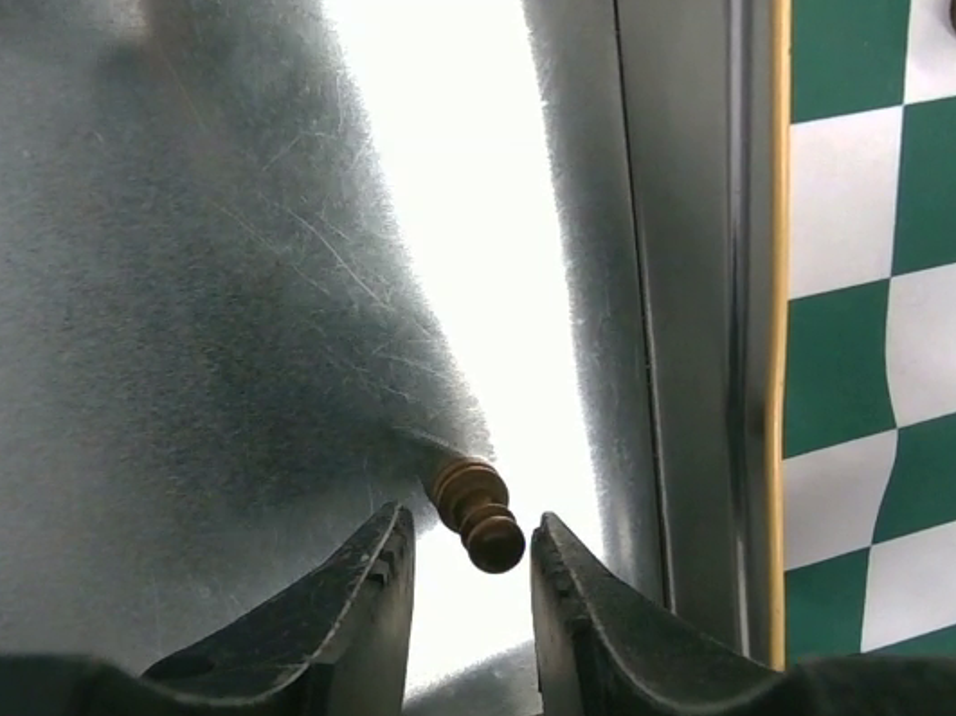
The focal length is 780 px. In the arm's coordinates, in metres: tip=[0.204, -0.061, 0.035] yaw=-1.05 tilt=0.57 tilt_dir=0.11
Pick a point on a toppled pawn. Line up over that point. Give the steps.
Toppled pawn: at (470, 493)
Going straight down, the gripper lands at: (468, 526)
Gap right in the picture: about 0.001 m
Gap up in the picture: about 0.005 m
Picture right, in the arm's axes = (cos(yaw), sin(yaw)) = (cos(-1.05), sin(-1.05)) = (0.498, -0.867)
Picture up, in the arm's axes = (-sin(yaw), cos(yaw)) = (0.867, 0.498)
Move = gap right * picture right + gap up * picture up = 0.001 * (0.498, -0.867) + 0.005 * (0.867, 0.498) = (0.005, 0.002) m
Target = tip + move = (0.204, -0.061) + (0.005, 0.002) = (0.209, -0.059) m
Length of the move = sqrt(0.005^2 + 0.002^2) = 0.005 m
Already lined up (within 0.02 m)? 0.005 < 0.02, so yes
